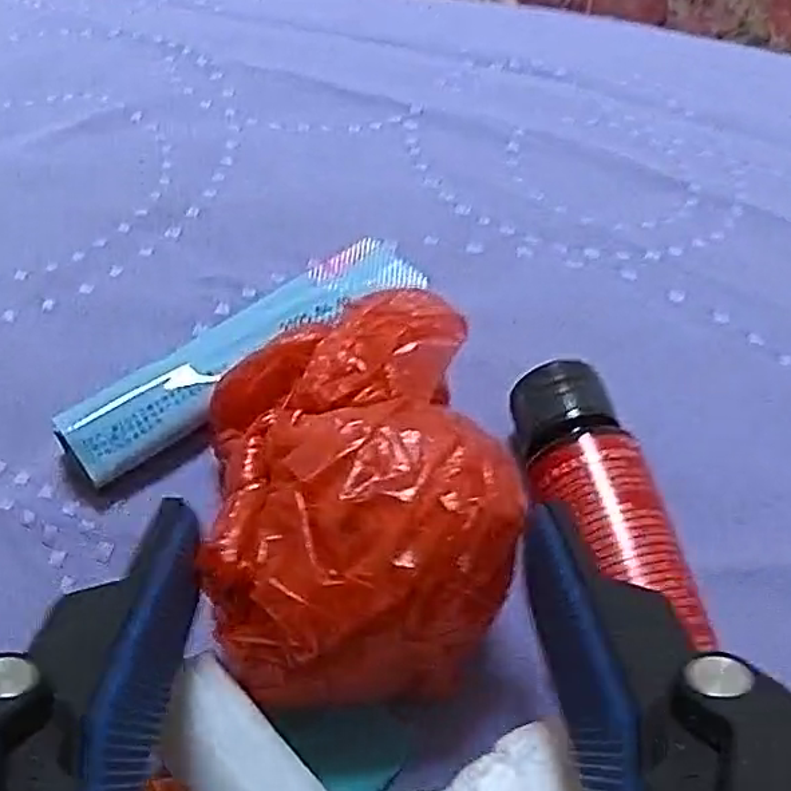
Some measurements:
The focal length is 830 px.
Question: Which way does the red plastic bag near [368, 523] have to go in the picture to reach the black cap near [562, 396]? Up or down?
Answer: up

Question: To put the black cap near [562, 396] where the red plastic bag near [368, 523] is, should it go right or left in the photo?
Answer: left

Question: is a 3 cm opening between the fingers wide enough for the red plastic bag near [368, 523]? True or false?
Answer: false

